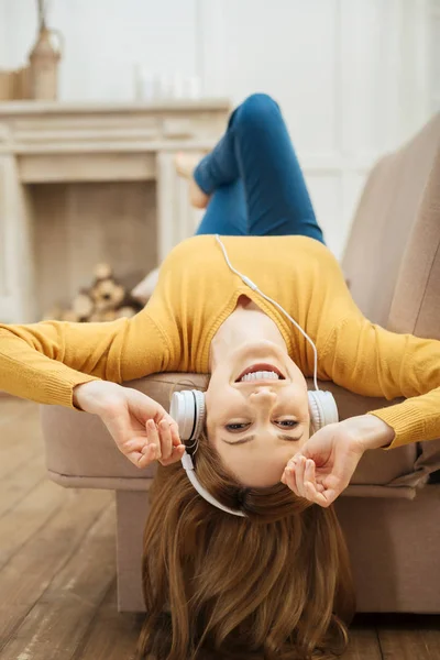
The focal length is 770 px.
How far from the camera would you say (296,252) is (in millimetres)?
1578

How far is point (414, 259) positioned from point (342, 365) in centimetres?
25

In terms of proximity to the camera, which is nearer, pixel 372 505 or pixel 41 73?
pixel 372 505

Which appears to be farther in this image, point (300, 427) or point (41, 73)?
point (41, 73)

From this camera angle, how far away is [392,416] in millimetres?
1084

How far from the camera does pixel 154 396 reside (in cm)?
127

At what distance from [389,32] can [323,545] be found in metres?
3.46

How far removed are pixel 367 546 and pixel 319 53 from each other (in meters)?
3.28

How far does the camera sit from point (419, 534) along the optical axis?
131cm

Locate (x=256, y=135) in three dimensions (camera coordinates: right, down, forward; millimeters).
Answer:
(92, -485, 1930)

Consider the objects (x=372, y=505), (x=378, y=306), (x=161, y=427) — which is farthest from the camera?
(x=378, y=306)

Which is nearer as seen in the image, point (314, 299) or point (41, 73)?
point (314, 299)

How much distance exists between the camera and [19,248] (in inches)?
149

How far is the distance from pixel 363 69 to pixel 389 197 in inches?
85.8

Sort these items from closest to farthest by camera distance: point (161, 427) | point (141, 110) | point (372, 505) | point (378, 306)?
point (161, 427), point (372, 505), point (378, 306), point (141, 110)

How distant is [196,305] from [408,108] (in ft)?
9.92

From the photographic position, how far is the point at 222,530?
1151 mm

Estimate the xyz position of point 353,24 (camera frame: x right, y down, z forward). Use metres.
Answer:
(0.69, -1.59, 4.01)

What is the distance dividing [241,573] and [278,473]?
0.61 ft

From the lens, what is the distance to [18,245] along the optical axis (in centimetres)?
379

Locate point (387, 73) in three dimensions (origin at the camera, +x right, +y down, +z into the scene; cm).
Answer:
(87, -134, 402)

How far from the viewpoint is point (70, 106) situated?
357 cm

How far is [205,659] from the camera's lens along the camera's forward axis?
1.18 m
